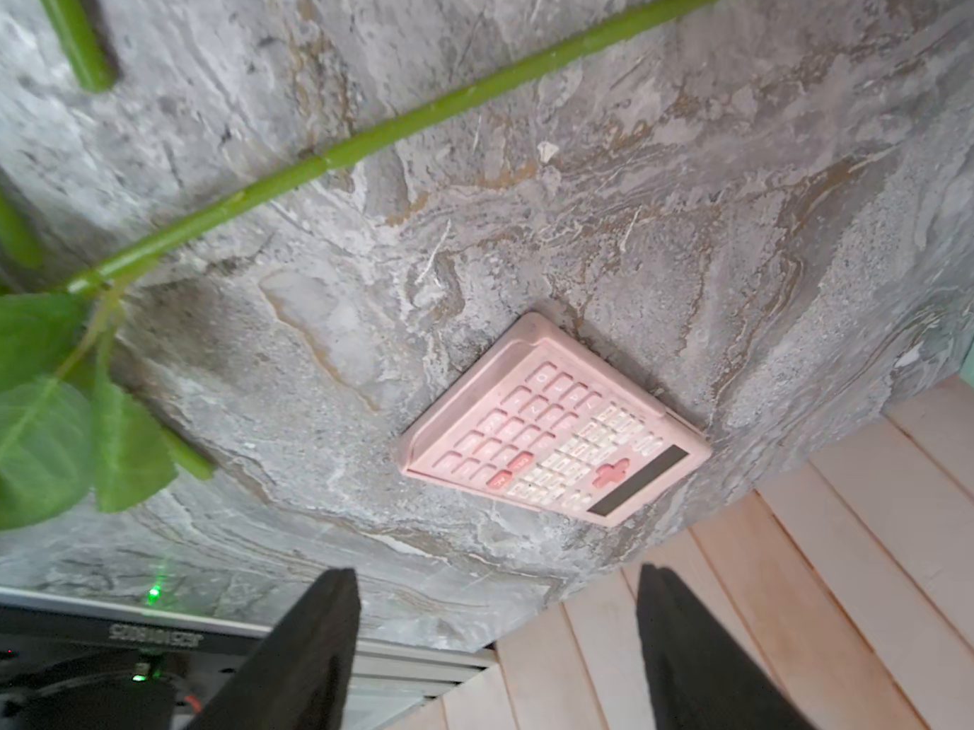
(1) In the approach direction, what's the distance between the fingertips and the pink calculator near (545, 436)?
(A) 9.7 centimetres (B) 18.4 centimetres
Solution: A
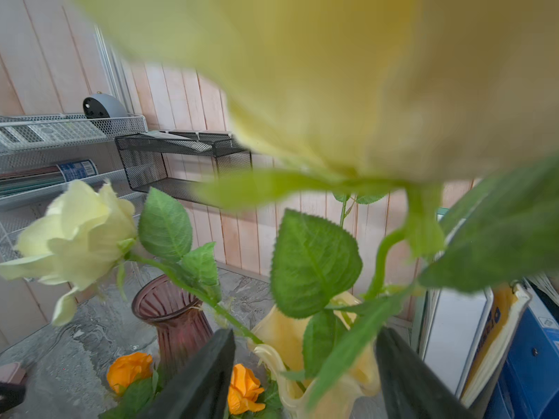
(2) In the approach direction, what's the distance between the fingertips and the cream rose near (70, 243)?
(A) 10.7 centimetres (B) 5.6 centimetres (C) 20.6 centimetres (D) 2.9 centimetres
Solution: B
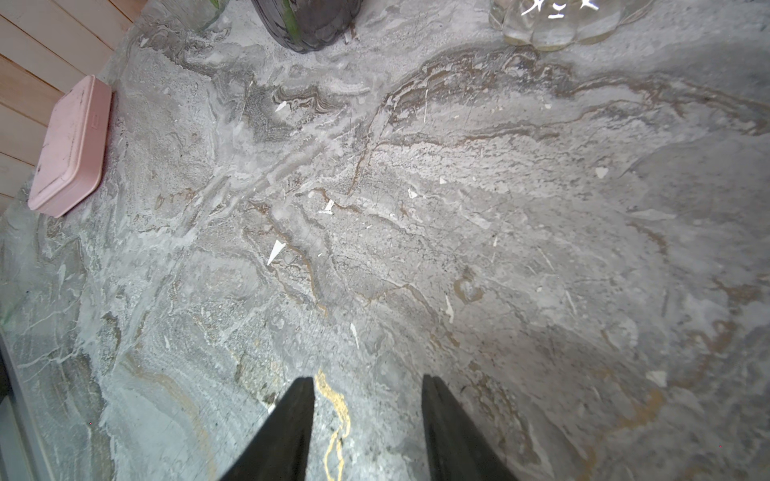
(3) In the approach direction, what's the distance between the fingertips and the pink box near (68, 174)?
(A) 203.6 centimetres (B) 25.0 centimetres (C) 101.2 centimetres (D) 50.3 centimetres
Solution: B
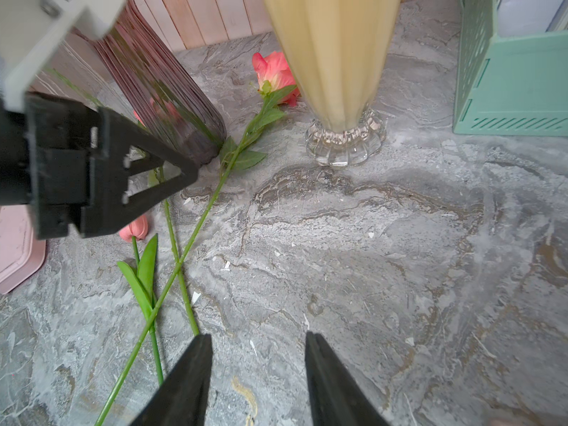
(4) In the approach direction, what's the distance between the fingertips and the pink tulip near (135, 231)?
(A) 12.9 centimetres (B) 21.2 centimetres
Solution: B
